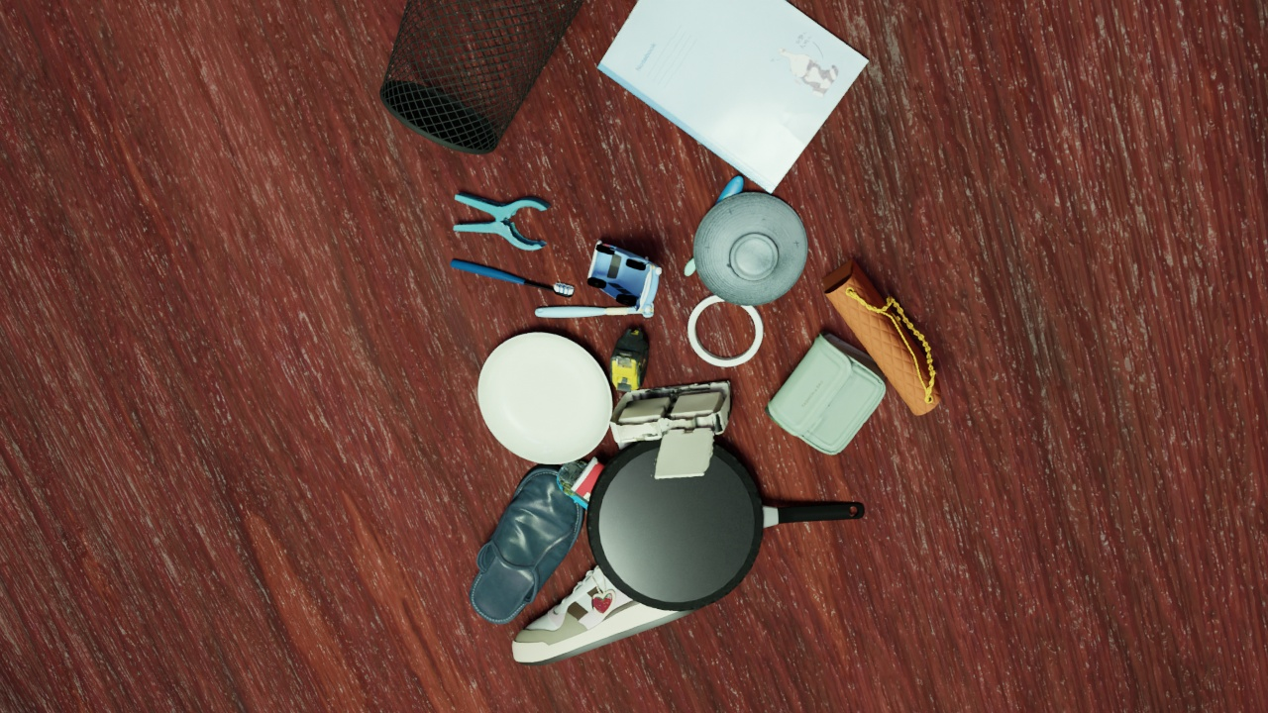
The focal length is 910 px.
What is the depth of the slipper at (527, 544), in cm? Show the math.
Opposite edges: (559, 466), (474, 610)
True size across the line of sight ≈ 23.1 cm
Apparent size = sqrt((559 - 474)^2 + (610 - 466)^2) = 167 px
Depth = focal length * true size / apparent size = 910 * 23.1 / 167 = 125.9 cm
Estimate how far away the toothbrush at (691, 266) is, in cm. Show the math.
Opposite edges: (742, 175), (684, 275)
True size across the line of sight ≈ 13.8 cm
Apparent size = sqrt((742 - 684)^2 + (275 - 175)^2) = 116 px
Depth = focal length * true size / apparent size = 910 * 13.8 / 116 = 108.3 cm
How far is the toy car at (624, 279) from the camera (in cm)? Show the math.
Opposite edges: (590, 265), (656, 292)
True size across the line of sight ≈ 8.5 cm
Apparent size = sqrt((656 - 590)^2 + (292 - 265)^2) = 71 px
Depth = focal length * true size / apparent size = 910 * 8.5 / 71 = 108.9 cm
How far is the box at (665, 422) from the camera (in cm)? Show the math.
Opposite edges: (610, 423), (728, 423)
True size across the line of sight ≈ 14.2 cm
Apparent size = 728 - 610 = 118 px
Depth = focal length * true size / apparent size = 910 * 14.2 / 118 = 109.5 cm
